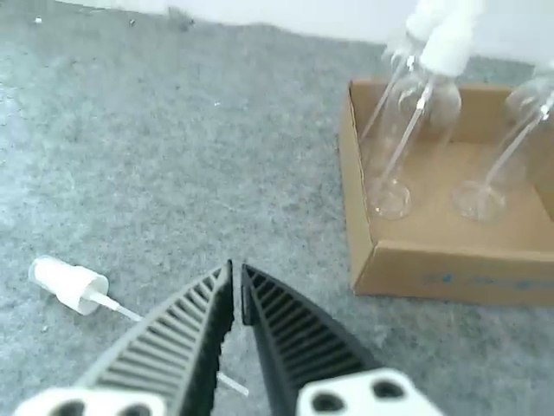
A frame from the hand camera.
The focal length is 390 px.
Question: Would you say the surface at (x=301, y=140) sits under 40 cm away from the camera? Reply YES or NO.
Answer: YES.

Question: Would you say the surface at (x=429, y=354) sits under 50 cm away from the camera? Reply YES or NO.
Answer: YES.

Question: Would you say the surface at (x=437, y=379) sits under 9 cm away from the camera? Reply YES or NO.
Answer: NO.

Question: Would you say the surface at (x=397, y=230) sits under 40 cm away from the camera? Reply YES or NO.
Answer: YES.

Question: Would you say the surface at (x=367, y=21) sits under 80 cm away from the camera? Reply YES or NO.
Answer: YES.

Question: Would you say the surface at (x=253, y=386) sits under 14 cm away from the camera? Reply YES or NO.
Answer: NO.

